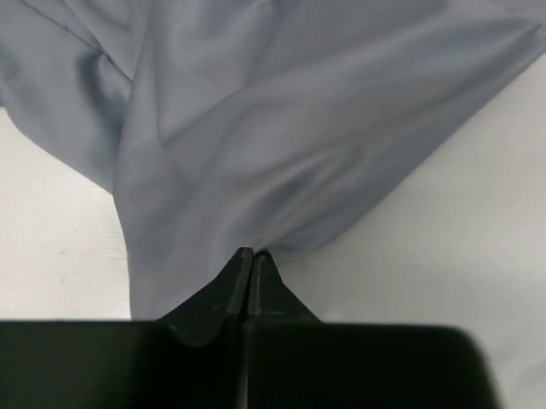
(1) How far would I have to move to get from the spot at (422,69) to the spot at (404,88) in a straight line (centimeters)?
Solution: 1.8
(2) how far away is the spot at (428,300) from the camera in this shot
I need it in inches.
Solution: 13.0
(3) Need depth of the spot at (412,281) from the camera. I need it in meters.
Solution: 0.330
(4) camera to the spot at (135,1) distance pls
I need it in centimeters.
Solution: 29.5
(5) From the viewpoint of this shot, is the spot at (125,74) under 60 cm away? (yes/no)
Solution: yes
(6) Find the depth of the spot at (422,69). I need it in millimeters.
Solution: 267
